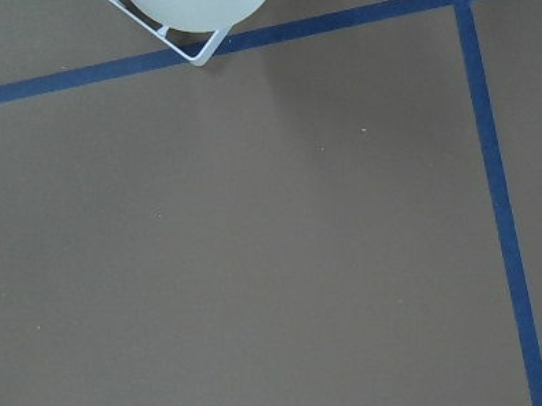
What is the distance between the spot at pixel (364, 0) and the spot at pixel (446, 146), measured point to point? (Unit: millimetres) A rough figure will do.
95 mm
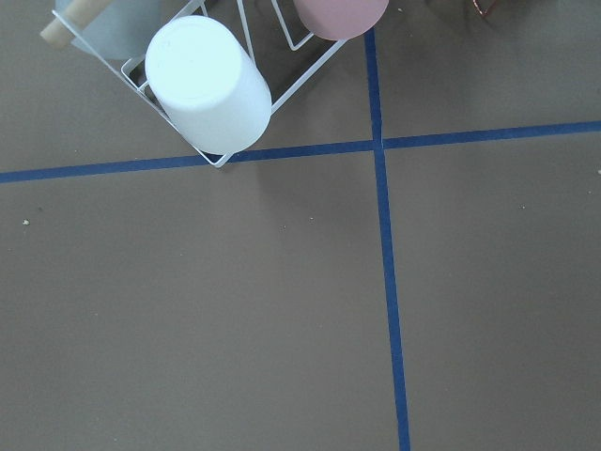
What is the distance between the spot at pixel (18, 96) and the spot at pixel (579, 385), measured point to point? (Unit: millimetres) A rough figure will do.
595 mm
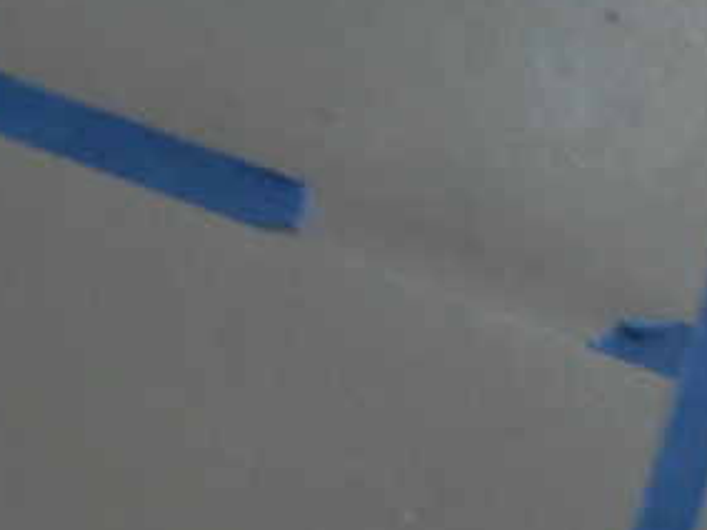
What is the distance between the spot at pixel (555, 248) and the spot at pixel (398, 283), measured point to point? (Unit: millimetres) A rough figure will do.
27 mm
